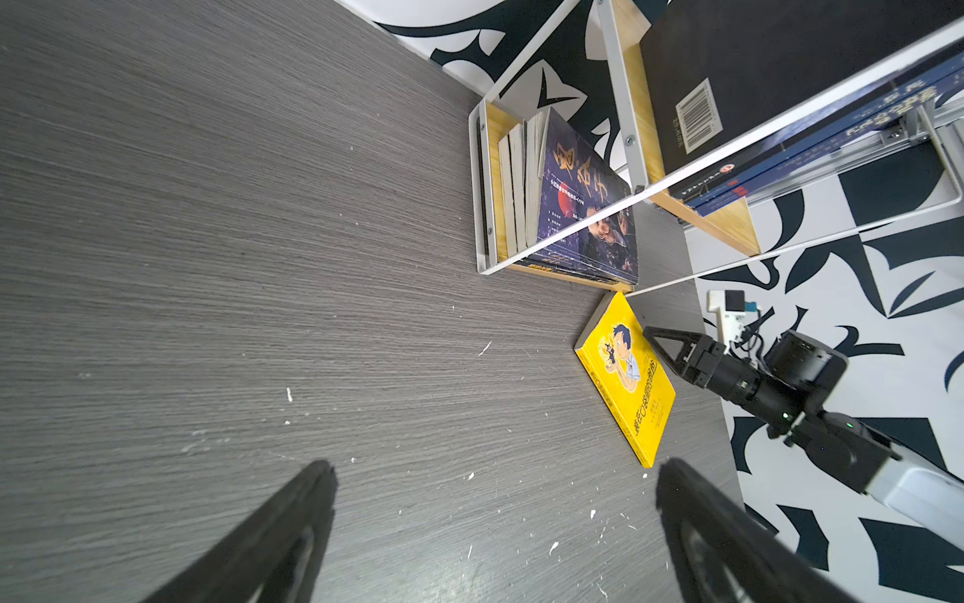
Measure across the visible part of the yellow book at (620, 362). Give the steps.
Real span ≈ 21.5 cm
Edges: (594, 313), (661, 436)
Span in the image = √((661 − 594)² + (436 − 313)²) = 140 px
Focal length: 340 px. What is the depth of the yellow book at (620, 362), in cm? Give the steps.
Depth = focal length × real span ÷ span in the image = 340 × 21.5 ÷ 140 = 52.2 cm
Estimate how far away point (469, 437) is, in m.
0.333
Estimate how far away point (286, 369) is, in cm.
24.9
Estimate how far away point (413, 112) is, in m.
0.388
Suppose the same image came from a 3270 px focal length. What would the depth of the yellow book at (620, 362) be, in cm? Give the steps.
Depth = focal length × real span ÷ span in the image = 3270 × 21.5 ÷ 140 = 502.2 cm
